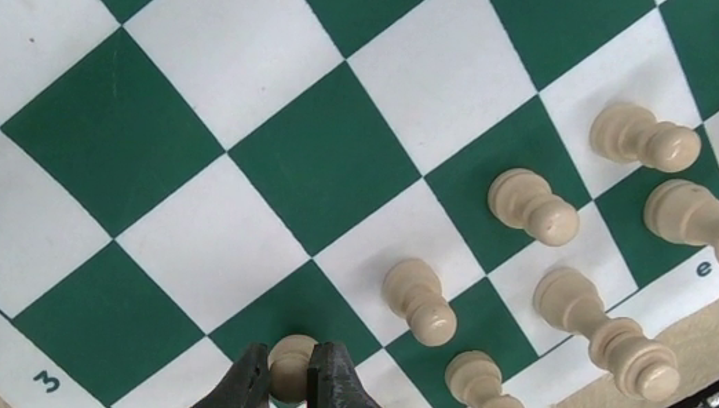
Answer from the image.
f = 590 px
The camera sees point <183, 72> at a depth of 0.140 m.
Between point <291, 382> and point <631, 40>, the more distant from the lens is point <631, 40>.
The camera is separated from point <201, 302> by 0.159 m.
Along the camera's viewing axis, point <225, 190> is 0.151 m out.
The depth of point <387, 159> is 0.157 m.
